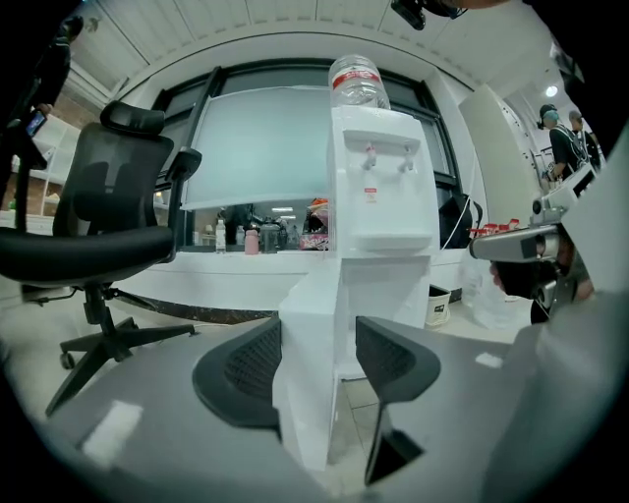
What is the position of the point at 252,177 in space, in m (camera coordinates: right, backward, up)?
(-0.489, -1.014, 0.546)

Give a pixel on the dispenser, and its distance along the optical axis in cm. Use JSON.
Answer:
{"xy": [379, 196], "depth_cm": 37.3}

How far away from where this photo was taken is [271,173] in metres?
1.022

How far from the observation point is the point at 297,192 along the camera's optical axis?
1044mm

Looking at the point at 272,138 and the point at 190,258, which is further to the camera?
the point at 272,138

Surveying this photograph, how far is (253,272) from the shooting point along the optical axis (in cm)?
69.6

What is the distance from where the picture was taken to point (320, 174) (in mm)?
1048

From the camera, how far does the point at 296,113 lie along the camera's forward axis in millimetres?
1007

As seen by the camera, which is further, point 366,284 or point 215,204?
point 215,204

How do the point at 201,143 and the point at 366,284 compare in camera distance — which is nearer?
the point at 366,284

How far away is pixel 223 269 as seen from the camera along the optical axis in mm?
685

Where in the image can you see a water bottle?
(358, 83)

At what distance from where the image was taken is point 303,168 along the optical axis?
1.037 m

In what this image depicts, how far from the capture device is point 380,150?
366mm

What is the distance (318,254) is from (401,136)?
1.912 feet

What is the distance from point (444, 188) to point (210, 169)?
2174mm

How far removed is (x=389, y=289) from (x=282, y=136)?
129.1 cm

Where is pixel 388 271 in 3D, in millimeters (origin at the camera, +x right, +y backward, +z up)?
(204, -393, -64)

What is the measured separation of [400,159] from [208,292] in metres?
1.014
